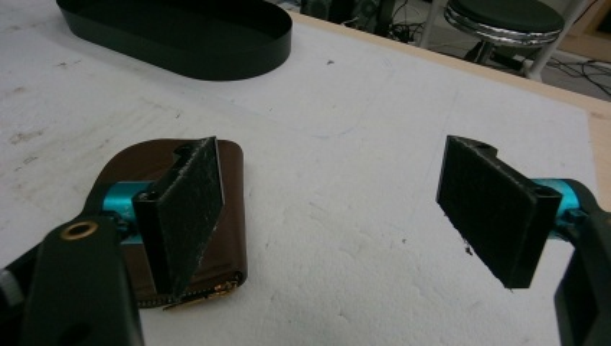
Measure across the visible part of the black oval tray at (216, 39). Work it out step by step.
Real span ≈ 22.9 cm
Opposite edges: (90, 40), (290, 40)
Span in pixels = 290 − 90 = 200 px
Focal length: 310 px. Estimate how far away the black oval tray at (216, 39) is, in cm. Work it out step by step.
Depth = focal length × real span / span in pixels = 310 × 22.9 / 200 = 35.5 cm
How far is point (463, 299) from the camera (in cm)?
17.6
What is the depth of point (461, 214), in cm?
10.1
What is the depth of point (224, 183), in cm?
19.1
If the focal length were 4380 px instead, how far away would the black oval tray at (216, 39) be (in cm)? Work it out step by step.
Depth = focal length × real span / span in pixels = 4380 × 22.9 / 200 = 501.5 cm
